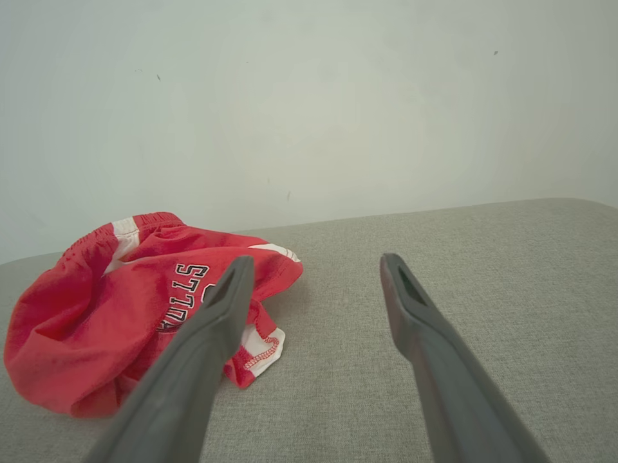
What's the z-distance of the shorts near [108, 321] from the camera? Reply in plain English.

The camera is 0.233 m from the shorts near [108, 321].

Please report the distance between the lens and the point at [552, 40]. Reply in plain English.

The camera is 0.479 m from the point at [552, 40].

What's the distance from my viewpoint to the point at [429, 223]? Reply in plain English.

About 0.405 m from the camera.

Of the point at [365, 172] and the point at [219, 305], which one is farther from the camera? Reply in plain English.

My answer is the point at [365, 172].

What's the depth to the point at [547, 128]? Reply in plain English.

About 0.526 m from the camera.

